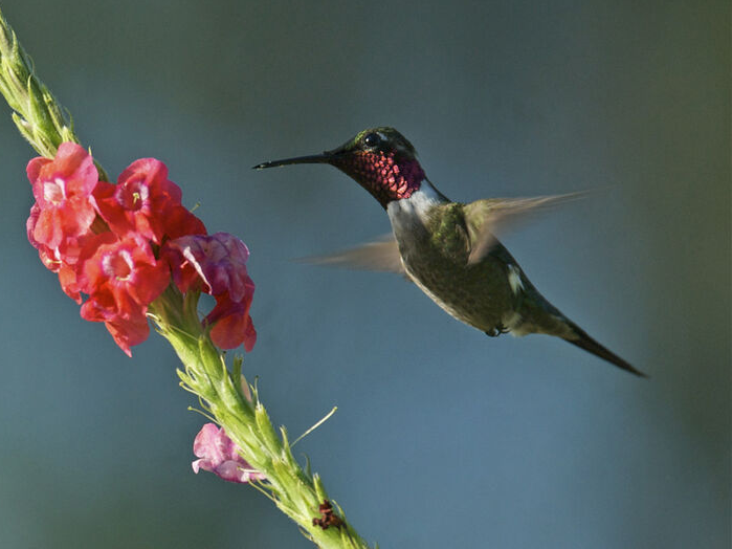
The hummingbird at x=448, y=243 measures 1.8 cm across.
